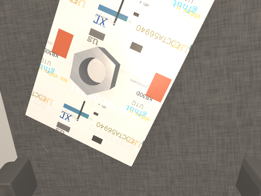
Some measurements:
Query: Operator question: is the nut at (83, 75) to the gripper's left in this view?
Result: yes
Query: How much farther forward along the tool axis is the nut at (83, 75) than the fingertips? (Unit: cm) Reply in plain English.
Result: The gripper's remaining advance to be level with the nut at (83, 75) is 10 centimeters.
